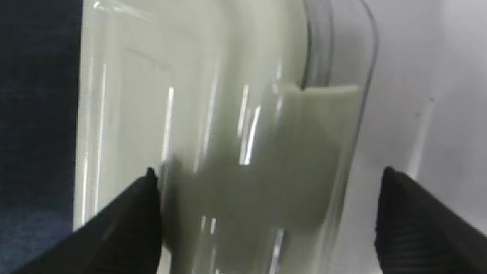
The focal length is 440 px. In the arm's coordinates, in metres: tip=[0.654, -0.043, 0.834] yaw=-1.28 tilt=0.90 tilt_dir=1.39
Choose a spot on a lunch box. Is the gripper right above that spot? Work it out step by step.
Lunch box: at (226, 131)
Going straight down, the gripper lands at: (268, 199)
Offset right in the picture ≈ 0.009 m (measured parallel to the ground, though from here the point appears left of the landing spot)
Offset up in the picture ≈ 0.021 m
Picture right, in the arm's axes = (cos(yaw), sin(yaw)) = (cos(-1.28), sin(-1.28)) = (0.287, -0.958)
Picture up, in the arm's axes = (-sin(yaw), cos(yaw)) = (0.958, 0.287)
Move = offset right × picture right + offset up × picture up = 0.009 × (0.287, -0.958) + 0.021 × (0.958, 0.287) = (0.023, -0.003) m
Goal = tip + move = (0.654, -0.043) + (0.023, -0.003) = (0.677, -0.046) m
Distance to move = √(0.023² + (-0.003)²) = 0.023 m
Lined up (within 0.02 m)? 0.023 ≥ 0.02, so no
